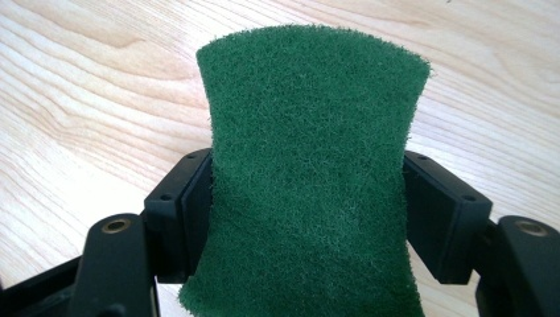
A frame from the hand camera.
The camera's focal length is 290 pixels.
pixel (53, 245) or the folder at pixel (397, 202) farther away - Folder not visible
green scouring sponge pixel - (307, 178)
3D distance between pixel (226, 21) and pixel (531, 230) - 19.2 cm
